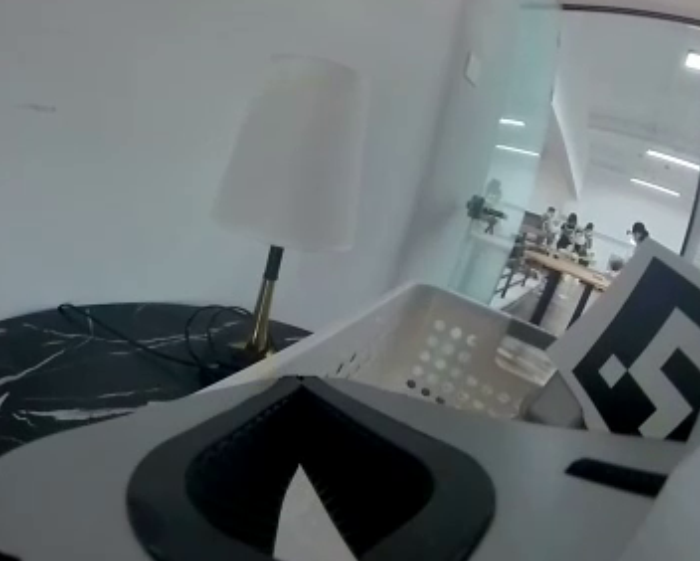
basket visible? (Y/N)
Y
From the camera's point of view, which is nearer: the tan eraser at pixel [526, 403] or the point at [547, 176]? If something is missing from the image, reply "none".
none
